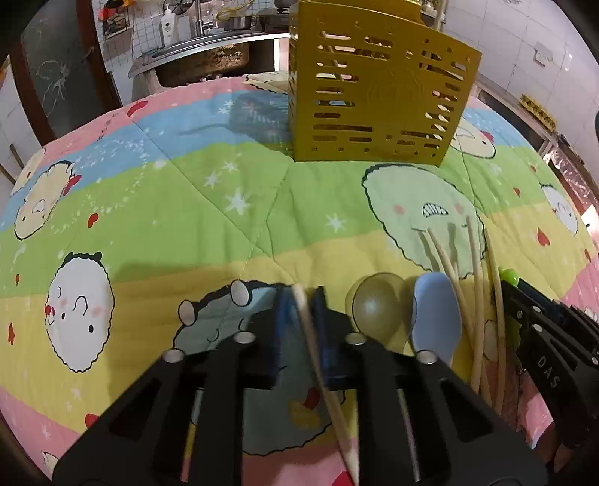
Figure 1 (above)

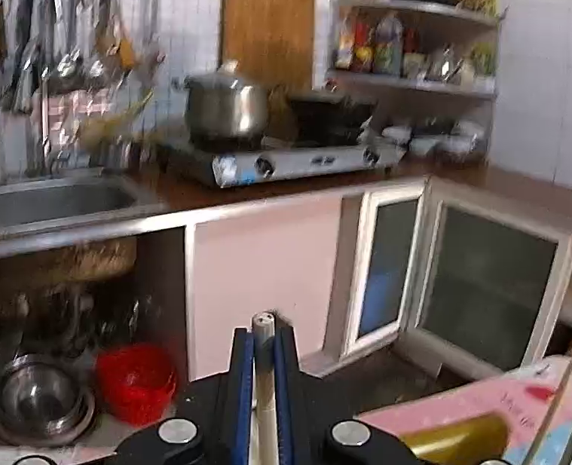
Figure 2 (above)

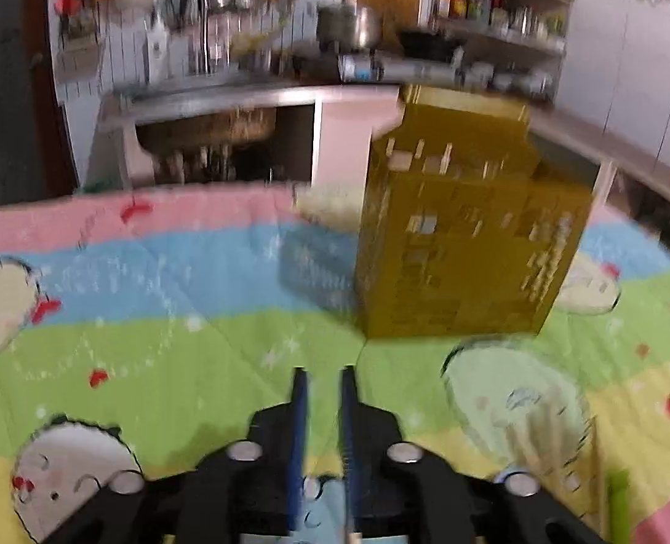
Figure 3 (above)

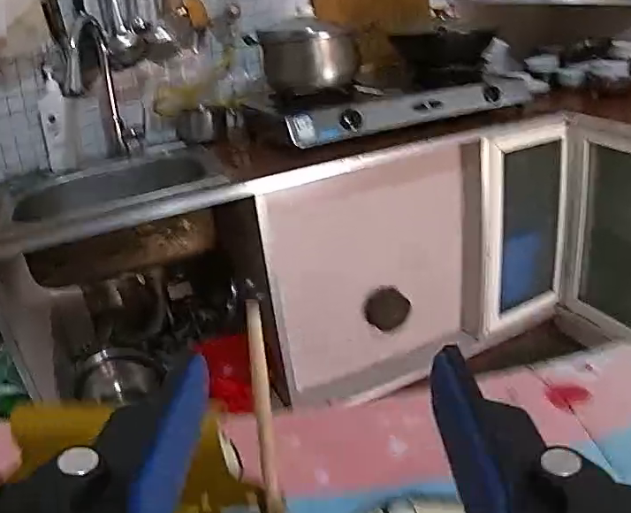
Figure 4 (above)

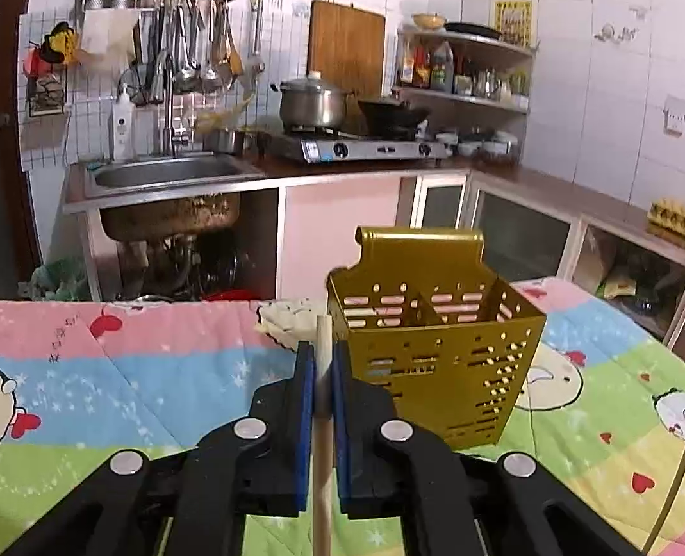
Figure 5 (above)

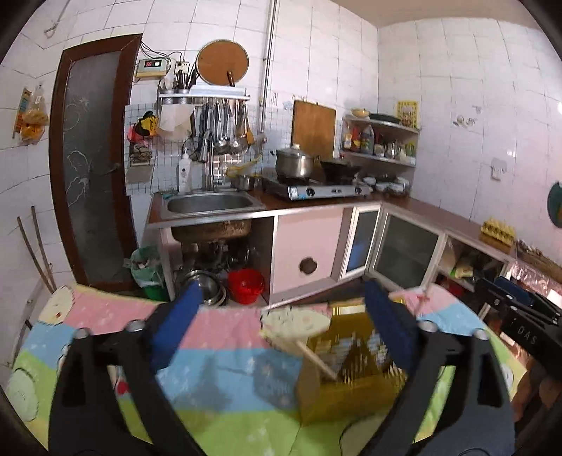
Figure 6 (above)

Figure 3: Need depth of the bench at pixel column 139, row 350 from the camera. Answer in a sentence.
It's about 23.7 centimeters away.
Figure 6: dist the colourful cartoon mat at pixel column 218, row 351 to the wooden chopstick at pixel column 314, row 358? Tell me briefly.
Just about 19.2 centimeters.
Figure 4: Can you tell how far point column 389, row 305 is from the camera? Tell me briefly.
140.1 centimeters or so.
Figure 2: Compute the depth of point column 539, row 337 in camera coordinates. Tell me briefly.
130.3 centimeters or so.
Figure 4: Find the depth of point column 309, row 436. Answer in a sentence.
It's about 40.6 centimeters away.
